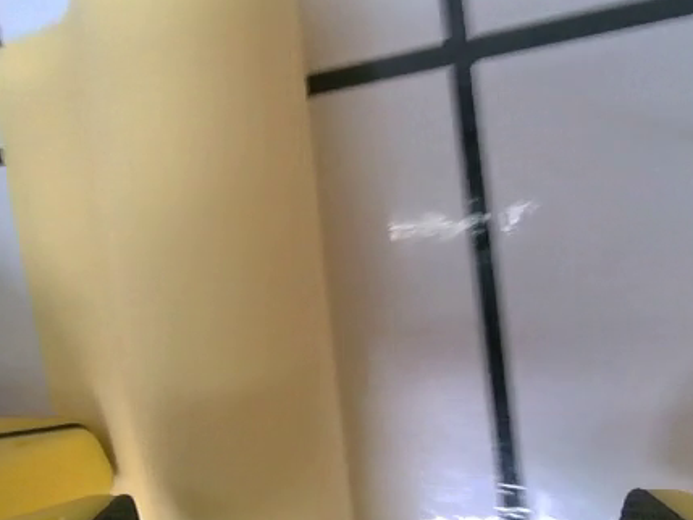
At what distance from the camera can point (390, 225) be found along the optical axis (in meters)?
0.113

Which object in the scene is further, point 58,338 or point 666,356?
point 58,338

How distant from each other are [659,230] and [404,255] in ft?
0.136

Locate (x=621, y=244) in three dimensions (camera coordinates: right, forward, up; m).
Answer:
(0.043, 0.099, 0.002)

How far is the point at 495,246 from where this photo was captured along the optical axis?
0.349 feet

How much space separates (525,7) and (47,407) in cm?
13.5

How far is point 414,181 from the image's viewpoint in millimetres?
110

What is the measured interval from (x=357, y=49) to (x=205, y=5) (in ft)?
0.091

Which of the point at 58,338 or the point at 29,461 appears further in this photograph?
the point at 58,338

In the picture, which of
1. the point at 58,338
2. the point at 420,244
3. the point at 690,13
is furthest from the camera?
the point at 58,338

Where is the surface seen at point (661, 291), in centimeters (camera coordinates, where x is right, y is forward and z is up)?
(4.9, 9.7, -0.5)

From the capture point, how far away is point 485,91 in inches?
4.09

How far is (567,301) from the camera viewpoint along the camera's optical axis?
0.103 metres

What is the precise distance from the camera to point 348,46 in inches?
4.40

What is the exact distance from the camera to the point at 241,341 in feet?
0.332

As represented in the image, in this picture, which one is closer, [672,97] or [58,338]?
[672,97]

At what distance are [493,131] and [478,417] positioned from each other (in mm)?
49

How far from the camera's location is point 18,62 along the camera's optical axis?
14.0cm

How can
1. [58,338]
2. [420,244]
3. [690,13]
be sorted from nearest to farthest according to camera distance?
[690,13] → [420,244] → [58,338]

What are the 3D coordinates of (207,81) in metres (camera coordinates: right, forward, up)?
(-0.020, 0.096, 0.026)

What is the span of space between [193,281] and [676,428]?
0.080 m

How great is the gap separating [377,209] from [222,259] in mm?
30

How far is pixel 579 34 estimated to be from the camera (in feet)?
0.319
